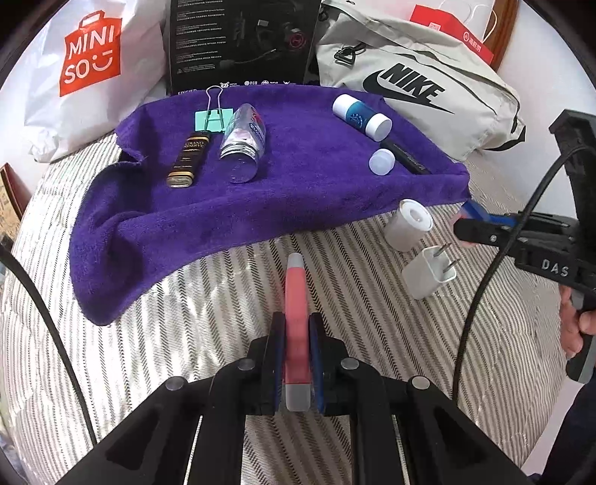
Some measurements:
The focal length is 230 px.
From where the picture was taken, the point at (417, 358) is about 12.1 cm away.
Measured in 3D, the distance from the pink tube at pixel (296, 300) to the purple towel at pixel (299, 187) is 6.5 cm.
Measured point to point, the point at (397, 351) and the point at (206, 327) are 11.5 cm apart.
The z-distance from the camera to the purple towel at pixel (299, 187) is 13.5 cm.
